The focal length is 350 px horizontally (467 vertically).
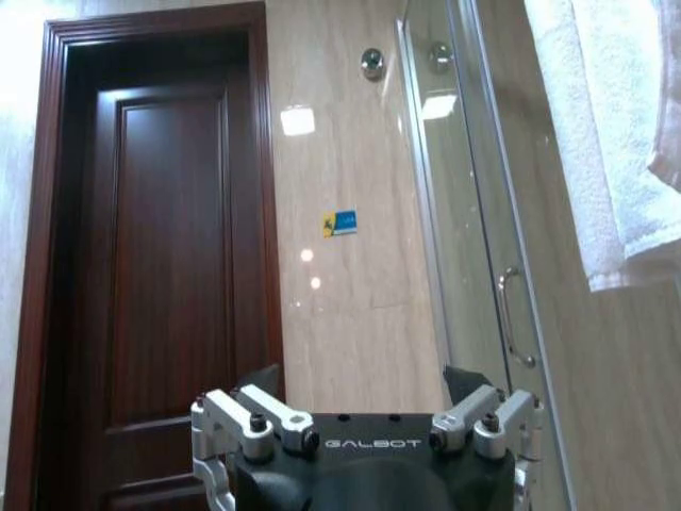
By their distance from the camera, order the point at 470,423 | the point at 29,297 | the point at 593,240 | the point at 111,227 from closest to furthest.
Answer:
the point at 470,423
the point at 593,240
the point at 29,297
the point at 111,227

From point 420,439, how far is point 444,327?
102.8 cm

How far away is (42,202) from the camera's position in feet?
3.703

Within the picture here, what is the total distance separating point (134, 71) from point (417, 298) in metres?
1.300

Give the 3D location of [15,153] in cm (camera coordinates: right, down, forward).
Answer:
(-115.4, -27.4, 119.7)

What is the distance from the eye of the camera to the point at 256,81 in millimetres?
1272

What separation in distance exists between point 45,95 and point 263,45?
0.775 m

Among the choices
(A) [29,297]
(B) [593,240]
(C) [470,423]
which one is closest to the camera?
(C) [470,423]

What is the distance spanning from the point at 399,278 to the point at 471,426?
3.386 feet

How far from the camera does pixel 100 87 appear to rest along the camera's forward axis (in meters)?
1.357

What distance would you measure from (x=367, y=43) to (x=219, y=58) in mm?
599

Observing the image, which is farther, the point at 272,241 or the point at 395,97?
the point at 395,97

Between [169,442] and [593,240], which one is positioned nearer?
[593,240]

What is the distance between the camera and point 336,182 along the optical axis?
1219mm

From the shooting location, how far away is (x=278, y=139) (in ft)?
4.079

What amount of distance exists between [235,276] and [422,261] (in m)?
0.659

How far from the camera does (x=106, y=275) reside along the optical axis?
121.0cm

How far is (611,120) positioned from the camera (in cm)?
45.0

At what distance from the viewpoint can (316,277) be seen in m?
1.147

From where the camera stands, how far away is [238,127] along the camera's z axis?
1348 mm

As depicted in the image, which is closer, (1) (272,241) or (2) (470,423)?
(2) (470,423)

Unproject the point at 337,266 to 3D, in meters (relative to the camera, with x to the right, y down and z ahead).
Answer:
(-0.022, 0.019, 1.158)

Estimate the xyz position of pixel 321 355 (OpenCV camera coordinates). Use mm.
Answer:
(-72, 229, 1096)
